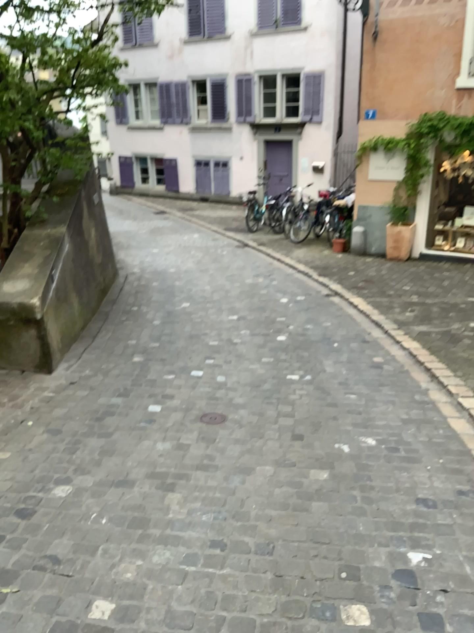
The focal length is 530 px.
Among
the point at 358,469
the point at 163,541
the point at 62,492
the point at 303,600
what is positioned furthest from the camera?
the point at 358,469

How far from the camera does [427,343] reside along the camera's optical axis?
467 centimetres

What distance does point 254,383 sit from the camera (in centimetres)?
397

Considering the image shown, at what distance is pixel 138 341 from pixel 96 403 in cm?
112

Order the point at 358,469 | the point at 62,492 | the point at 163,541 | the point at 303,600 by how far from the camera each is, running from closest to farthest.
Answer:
the point at 303,600, the point at 163,541, the point at 62,492, the point at 358,469

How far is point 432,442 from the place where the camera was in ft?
10.2

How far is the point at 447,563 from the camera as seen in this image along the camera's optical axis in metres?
2.11

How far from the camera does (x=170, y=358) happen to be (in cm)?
434

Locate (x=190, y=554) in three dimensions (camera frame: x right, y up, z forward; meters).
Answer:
(-0.19, -1.00, 2.16)

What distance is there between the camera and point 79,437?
10.2 ft

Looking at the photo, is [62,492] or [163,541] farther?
[62,492]

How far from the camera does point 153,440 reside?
3.09m

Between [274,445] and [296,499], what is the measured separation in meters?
0.55

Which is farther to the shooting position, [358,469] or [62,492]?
[358,469]

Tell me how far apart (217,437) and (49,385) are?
145 centimetres

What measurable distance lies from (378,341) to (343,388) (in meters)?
0.99

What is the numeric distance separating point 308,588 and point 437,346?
311cm

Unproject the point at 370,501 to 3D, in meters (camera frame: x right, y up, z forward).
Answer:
(0.64, -0.91, 2.52)

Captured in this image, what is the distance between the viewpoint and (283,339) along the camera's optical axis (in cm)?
478

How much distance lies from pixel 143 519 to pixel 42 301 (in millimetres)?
2152

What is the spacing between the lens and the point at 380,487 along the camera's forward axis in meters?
2.64

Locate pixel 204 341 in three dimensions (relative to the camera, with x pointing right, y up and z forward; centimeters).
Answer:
(-28, -28, 469)
